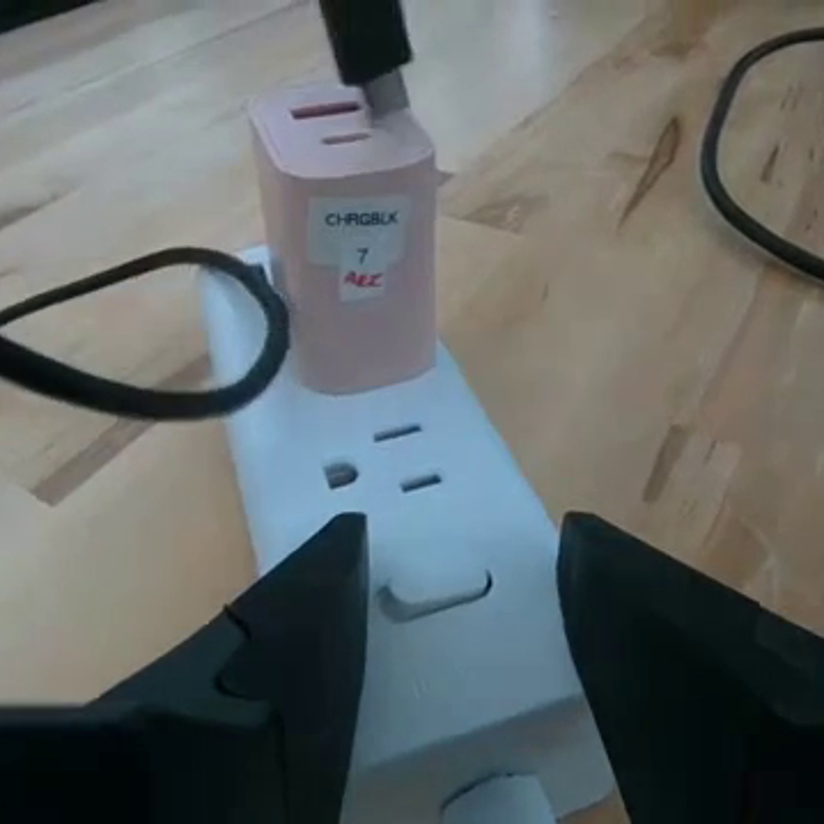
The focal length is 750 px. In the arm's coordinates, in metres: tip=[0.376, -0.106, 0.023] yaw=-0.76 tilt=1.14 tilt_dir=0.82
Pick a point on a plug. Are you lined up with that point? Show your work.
Plug: at (370, 42)
Spot straight below the gripper: (466, 562)
Gap right in the picture ≈ -0.013 m
Gap up in the picture ≈ 0.061 m
Picture right, in the arm's axes = (cos(yaw), sin(yaw)) = (cos(-0.76), sin(-0.76)) = (0.725, -0.689)
Picture up, in the arm's axes = (-sin(yaw), cos(yaw)) = (0.689, 0.725)
Move = gap right × picture right + gap up × picture up = -0.013 × (0.725, -0.689) + 0.061 × (0.689, 0.725) = (0.033, 0.053) m
New position = tip + move = (0.376, -0.106) + (0.033, 0.053) = (0.409, -0.053) m
Length of the move = √(0.033² + 0.053²) = 0.062 m
Lined up (within 0.02 m)? 0.062 ≥ 0.02, so no
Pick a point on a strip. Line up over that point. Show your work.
Strip: at (393, 494)
Spot straight below the gripper: (466, 562)
Gap right in the picture ≈ -0.011 m
Gap up in the picture ≈ 0.014 m
Picture right, in the arm's axes = (cos(yaw), sin(yaw)) = (cos(-0.76), sin(-0.76)) = (0.725, -0.689)
Picture up, in the arm's axes = (-sin(yaw), cos(yaw)) = (0.689, 0.725)
Move = gap right × picture right + gap up × picture up = -0.011 × (0.725, -0.689) + 0.014 × (0.689, 0.725) = (0.002, 0.018) m
New position = tip + move = (0.376, -0.106) + (0.002, 0.018) = (0.378, -0.088) m
Length of the move = √(0.002² + 0.018²) = 0.018 m
Lined up before moving (within 0.02 m)? 0.018 < 0.02, so yes
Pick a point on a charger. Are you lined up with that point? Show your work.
Charger: at (347, 253)
Spot straight below the gripper: (466, 562)
Gap right in the picture ≈ -0.018 m
Gap up in the picture ≈ 0.044 m
Picture right, in the arm's axes = (cos(yaw), sin(yaw)) = (cos(-0.76), sin(-0.76)) = (0.725, -0.689)
Picture up, in the arm's axes = (-sin(yaw), cos(yaw)) = (0.689, 0.725)
Move = gap right × picture right + gap up × picture up = -0.018 × (0.725, -0.689) + 0.044 × (0.689, 0.725) = (0.017, 0.044) m
New position = tip + move = (0.376, -0.106) + (0.017, 0.044) = (0.393, -0.062) m
Length of the move = √(0.017² + 0.044²) = 0.047 m
Lined up (within 0.02 m)? 0.047 ≥ 0.02, so no
